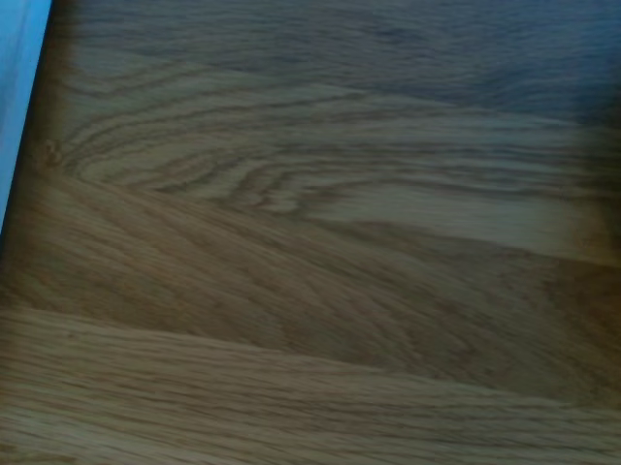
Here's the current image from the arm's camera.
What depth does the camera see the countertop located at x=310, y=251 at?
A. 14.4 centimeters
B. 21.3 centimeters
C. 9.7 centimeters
B

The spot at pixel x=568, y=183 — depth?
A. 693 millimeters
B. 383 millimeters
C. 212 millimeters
C

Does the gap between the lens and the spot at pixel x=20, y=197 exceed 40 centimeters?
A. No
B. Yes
A

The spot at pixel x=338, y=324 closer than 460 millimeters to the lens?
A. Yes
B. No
A

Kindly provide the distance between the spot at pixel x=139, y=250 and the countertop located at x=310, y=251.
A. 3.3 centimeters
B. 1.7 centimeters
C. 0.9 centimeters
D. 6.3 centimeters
D

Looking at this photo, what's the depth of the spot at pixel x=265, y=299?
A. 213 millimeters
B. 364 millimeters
A

